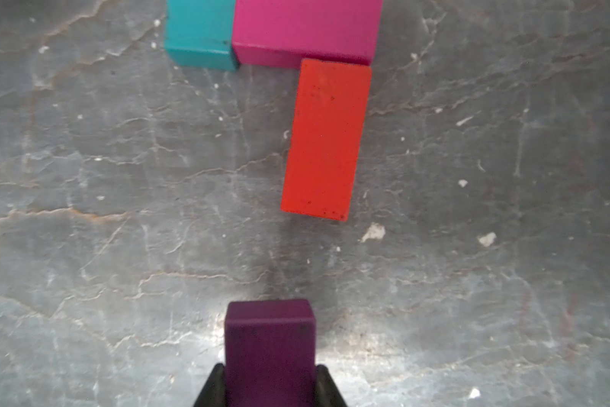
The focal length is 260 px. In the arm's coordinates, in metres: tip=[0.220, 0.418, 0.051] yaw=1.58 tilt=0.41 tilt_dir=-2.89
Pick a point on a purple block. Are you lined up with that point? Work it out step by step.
Purple block: pixel (271, 349)
Going straight down, the gripper lands at: (278, 376)
Gap right in the image ≈ -0.001 m
Gap up in the image ≈ 0.017 m
Image right, in the arm's axes = (cos(yaw), sin(yaw)) = (cos(1.58), sin(1.58)) = (-0.009, 1.000)
Image up, in the arm's axes = (-sin(yaw), cos(yaw)) = (-1.000, -0.009)
Move = gap right · image right + gap up · image up = -0.001 · (-0.009, 1.000) + 0.017 · (-1.000, -0.009) = (-0.017, -0.001) m
Target = tip + move = (0.220, 0.418) + (-0.017, -0.001) = (0.203, 0.417) m
Length of the move = √((-0.017)² + (-0.001)²) = 0.017 m
Lined up (within 0.02 m)? 0.017 < 0.02, so yes
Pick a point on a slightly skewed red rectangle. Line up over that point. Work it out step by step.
Slightly skewed red rectangle: pixel (323, 139)
Going straight down, the gripper lands at: (278, 376)
Gap right in the image ≈ 0.017 m
Gap up in the image ≈ 0.085 m
Image right, in the arm's axes = (cos(yaw), sin(yaw)) = (cos(1.58), sin(1.58)) = (-0.009, 1.000)
Image up, in the arm's axes = (-sin(yaw), cos(yaw)) = (-1.000, -0.009)
Move = gap right · image right + gap up · image up = 0.017 · (-0.009, 1.000) + 0.085 · (-1.000, -0.009) = (-0.085, 0.016) m
Target = tip + move = (0.220, 0.418) + (-0.085, 0.016) = (0.135, 0.434) m
Length of the move = √((-0.085)² + 0.016²) = 0.086 m
Already lined up (within 0.02 m)? 0.086 ≥ 0.02, so no
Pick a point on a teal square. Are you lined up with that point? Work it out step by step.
Teal square: pixel (199, 35)
Going straight down, the gripper lands at: (278, 376)
Gap right in the image ≈ -0.037 m
Gap up in the image ≈ 0.127 m
Image right, in the arm's axes = (cos(yaw), sin(yaw)) = (cos(1.58), sin(1.58)) = (-0.009, 1.000)
Image up, in the arm's axes = (-sin(yaw), cos(yaw)) = (-1.000, -0.009)
Move = gap right · image right + gap up · image up = -0.037 · (-0.009, 1.000) + 0.127 · (-1.000, -0.009) = (-0.127, -0.038) m
Target = tip + move = (0.220, 0.418) + (-0.127, -0.038) = (0.093, 0.380) m
Length of the move = √((-0.127)² + (-0.038)²) = 0.133 m
Lined up (within 0.02 m)? 0.133 ≥ 0.02, so no
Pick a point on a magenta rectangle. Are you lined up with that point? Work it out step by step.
Magenta rectangle: pixel (305, 27)
Going straight down, the gripper lands at: (278, 376)
Gap right in the image ≈ 0.008 m
Gap up in the image ≈ 0.128 m
Image right, in the arm's axes = (cos(yaw), sin(yaw)) = (cos(1.58), sin(1.58)) = (-0.009, 1.000)
Image up, in the arm's axes = (-sin(yaw), cos(yaw)) = (-1.000, -0.009)
Move = gap right · image right + gap up · image up = 0.008 · (-0.009, 1.000) + 0.128 · (-1.000, -0.009) = (-0.128, 0.007) m
Target = tip + move = (0.220, 0.418) + (-0.128, 0.007) = (0.092, 0.425) m
Length of the move = √((-0.128)² + 0.007²) = 0.128 m
Lined up (within 0.02 m)? 0.128 ≥ 0.02, so no
